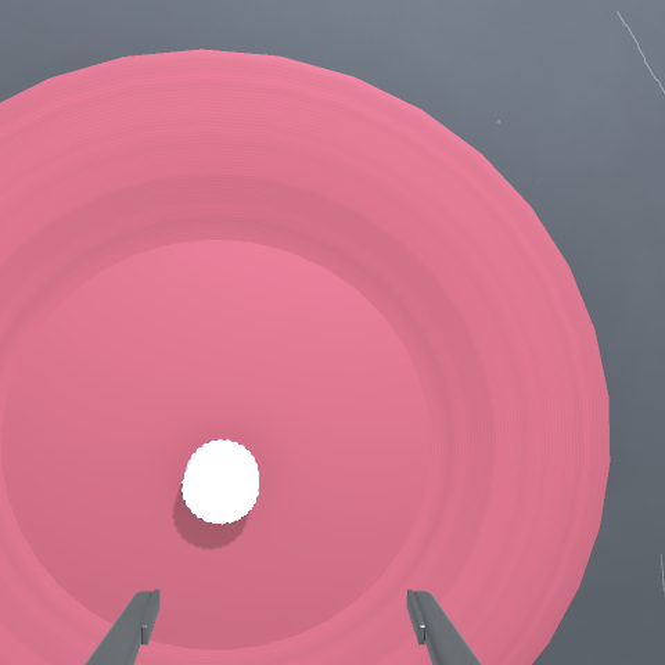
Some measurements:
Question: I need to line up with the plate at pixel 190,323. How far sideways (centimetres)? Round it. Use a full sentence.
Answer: The side offset from the fingertips to the plate at pixel 190,323 works out to 3 centimetres left.

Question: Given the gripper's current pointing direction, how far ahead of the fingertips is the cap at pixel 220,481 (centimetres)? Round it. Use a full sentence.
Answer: Moving straight along its axis, the tool tip reaches the level of the cap at pixel 220,481 after 6 centimetres.

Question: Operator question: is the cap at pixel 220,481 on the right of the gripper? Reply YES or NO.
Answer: NO

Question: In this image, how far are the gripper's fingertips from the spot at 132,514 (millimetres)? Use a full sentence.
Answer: From the fingertips, the distance to the spot at 132,514 comes to 83 millimetres.

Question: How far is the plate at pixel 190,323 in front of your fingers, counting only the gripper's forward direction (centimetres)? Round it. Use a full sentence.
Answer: The gripper's remaining advance to be level with the plate at pixel 190,323 is 7 centimetres.

